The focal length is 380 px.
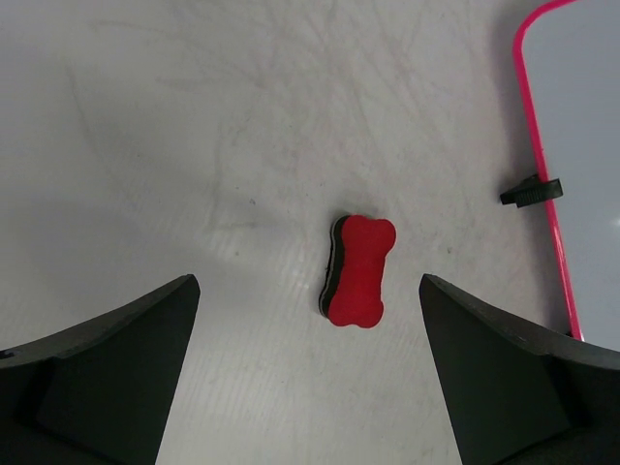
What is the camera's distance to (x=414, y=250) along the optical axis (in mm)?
276

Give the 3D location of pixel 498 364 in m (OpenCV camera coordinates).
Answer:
(0.043, 0.029, 0.087)

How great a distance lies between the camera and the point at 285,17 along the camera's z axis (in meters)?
0.232

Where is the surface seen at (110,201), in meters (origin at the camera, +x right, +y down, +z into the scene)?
(-0.111, -0.021, 0.208)

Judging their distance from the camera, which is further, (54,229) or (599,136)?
(599,136)

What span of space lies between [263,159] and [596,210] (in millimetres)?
243

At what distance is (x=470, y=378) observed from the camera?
103mm

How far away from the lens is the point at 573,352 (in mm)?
75

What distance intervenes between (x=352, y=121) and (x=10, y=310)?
22.5 cm

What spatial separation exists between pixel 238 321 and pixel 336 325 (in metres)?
0.062

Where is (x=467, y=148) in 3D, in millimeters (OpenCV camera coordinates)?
(117, -68, 285)

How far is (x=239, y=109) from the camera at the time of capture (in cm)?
22.7

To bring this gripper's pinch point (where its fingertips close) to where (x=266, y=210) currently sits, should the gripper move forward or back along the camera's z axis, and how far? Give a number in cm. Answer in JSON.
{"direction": "forward", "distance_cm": 8.8}

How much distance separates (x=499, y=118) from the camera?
0.293 metres

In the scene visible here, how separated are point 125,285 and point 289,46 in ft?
0.568

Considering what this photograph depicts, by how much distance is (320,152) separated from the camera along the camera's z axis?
24.6cm

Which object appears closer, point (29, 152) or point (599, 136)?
point (29, 152)

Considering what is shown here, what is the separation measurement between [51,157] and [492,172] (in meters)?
0.294

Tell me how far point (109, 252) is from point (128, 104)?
3.25 inches

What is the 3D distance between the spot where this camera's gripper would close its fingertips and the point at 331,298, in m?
0.094

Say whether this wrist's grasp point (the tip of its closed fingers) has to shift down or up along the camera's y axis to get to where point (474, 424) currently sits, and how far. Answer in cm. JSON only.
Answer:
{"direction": "down", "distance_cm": 3.3}

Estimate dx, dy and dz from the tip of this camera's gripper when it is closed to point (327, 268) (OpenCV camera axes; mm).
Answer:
(12, 3, 105)

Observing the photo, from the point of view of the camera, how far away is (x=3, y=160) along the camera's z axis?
0.191m

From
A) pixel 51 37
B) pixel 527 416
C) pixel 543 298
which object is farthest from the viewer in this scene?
pixel 543 298

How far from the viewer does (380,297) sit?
0.814 ft

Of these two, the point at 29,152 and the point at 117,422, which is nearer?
the point at 117,422

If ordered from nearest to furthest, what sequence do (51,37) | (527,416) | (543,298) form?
(527,416)
(51,37)
(543,298)
